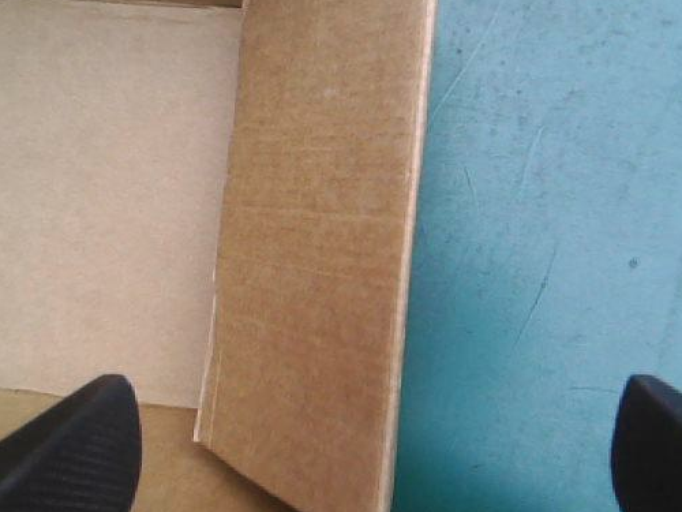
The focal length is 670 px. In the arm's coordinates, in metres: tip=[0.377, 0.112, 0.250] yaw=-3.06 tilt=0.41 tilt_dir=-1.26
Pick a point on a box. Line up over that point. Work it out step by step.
Box: pixel (102, 78)
Going straight down, the gripper lands at: (390, 379)
Error right in the picture: about -0.139 m
Error up in the picture: about 0.112 m
Picture right, in the arm's axes = (cos(yaw), sin(yaw)) = (cos(-3.06), sin(-3.06)) = (-0.997, -0.082)
Picture up, in the arm's axes = (-sin(yaw), cos(yaw)) = (0.082, -0.997)
Move = error right * picture right + error up * picture up = -0.139 * (-0.997, -0.082) + 0.112 * (0.082, -0.997) = (0.148, -0.100) m
New position = tip + move = (0.377, 0.112) + (0.148, -0.100) = (0.525, 0.012) m
Distance to move = sqrt(0.148^2 + (-0.100)^2) = 0.179 m
Lined up before the move (within 0.02 m)? 0.179 >= 0.02, so no
